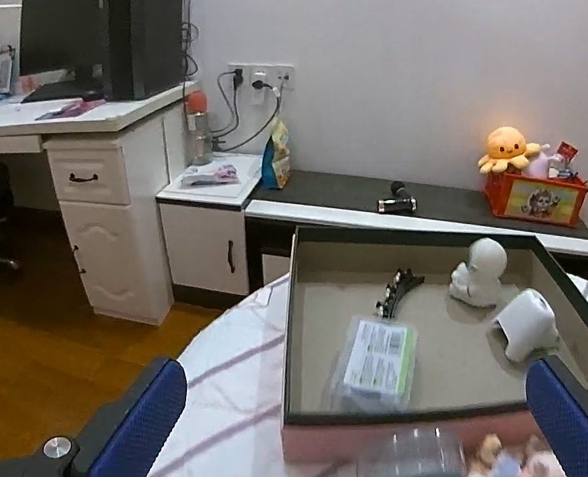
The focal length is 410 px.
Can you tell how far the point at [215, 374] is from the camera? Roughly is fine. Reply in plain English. The distance between the camera and the point at [215, 374] comes out to 33 centimeters.
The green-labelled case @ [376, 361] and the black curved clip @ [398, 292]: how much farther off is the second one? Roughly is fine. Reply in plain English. Compared with the green-labelled case @ [376, 361], the black curved clip @ [398, 292] is farther from the lens by 11 centimeters.
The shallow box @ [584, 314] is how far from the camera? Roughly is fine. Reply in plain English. The shallow box @ [584, 314] is at a depth of 31 centimeters.
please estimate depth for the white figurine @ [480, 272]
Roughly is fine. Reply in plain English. The distance between the camera and the white figurine @ [480, 272] comes out to 38 centimeters.
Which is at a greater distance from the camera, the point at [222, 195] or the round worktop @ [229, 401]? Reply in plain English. Of the point at [222, 195] and the round worktop @ [229, 401], the one with the larger depth is the point at [222, 195].
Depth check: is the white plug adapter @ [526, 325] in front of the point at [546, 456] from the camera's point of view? no
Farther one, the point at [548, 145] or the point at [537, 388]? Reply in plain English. Of the point at [548, 145] and the point at [537, 388], the one with the larger depth is the point at [548, 145].
